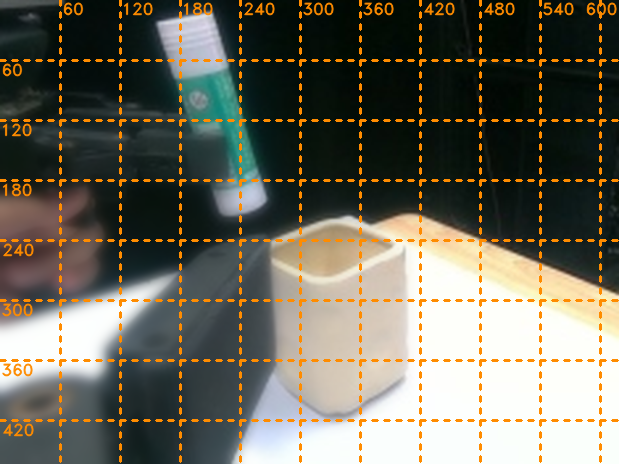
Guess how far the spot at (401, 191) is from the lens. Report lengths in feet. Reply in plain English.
The spot at (401, 191) sits about 5.5 feet away.
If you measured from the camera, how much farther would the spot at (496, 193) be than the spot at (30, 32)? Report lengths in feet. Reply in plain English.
Approximately 4.3 feet.
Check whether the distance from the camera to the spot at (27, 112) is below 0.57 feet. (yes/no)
no
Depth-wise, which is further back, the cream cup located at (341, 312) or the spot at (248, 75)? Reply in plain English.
The farther one is the spot at (248, 75).
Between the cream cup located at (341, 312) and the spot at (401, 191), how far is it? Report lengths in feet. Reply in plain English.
Roughly 4.4 feet in a straight line.
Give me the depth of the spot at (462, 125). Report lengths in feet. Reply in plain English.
I'd estimate 5.2 feet.
